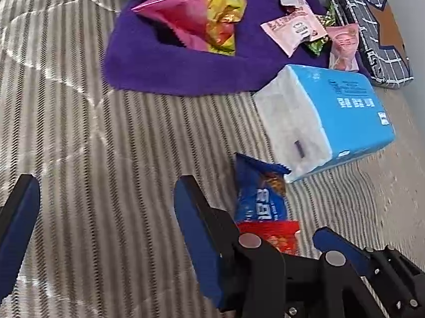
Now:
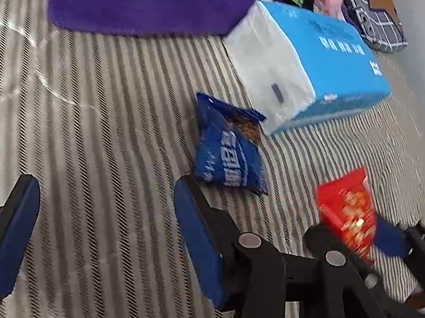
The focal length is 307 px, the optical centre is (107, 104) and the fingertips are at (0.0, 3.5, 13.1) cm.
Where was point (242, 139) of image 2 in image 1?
[273, 194]
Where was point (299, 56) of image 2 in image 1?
[320, 118]
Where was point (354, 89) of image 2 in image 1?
[364, 143]
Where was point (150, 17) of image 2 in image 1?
[195, 80]
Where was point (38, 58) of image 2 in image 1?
[97, 118]
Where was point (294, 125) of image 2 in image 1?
[311, 174]
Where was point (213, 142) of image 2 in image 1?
[250, 198]
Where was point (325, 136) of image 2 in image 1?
[336, 179]
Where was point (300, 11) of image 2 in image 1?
[322, 72]
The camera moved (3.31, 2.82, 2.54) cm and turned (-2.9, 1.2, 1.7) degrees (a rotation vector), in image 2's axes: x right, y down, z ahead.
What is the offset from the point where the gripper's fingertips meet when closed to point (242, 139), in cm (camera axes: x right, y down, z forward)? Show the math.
Same point in image 1: (273, 194)
Lens distortion: too large to triangulate
Depth ≈ 17.7 cm
Right of the camera ≈ 8.4 cm
Down from the camera ≈ 2.2 cm
From the fingertips = (right, down, depth) − fingertips = (8.4, 2.2, 17.7) − (0.0, 3.5, 13.1) = (8.4, -1.3, 4.6) cm
Between the fingers? no
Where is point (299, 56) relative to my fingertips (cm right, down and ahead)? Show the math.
Same point in image 1: (320, 118)
Lens distortion: too large to triangulate
Depth ≈ 16.8 cm
Right of the camera ≈ 12.4 cm
Down from the camera ≈ -3.1 cm
From the fingertips = (right, down, depth) − fingertips = (12.4, -3.1, 16.8) − (0.0, 3.5, 13.1) = (12.4, -6.6, 3.7) cm
Between the fingers? no
